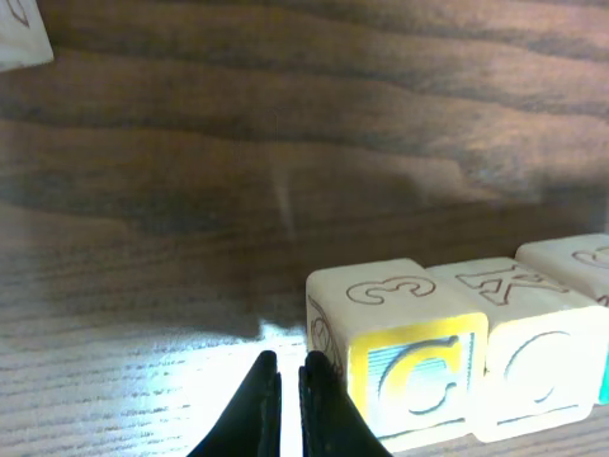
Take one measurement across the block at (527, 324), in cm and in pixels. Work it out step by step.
True size ≈ 4.0 cm
Endpoints: (511, 259), (553, 427)
Apparent size = √((553 − 511)² + (427 − 259)²) = 173 px
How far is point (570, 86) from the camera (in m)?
0.10
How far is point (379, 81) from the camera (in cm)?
9.3
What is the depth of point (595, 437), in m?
0.14
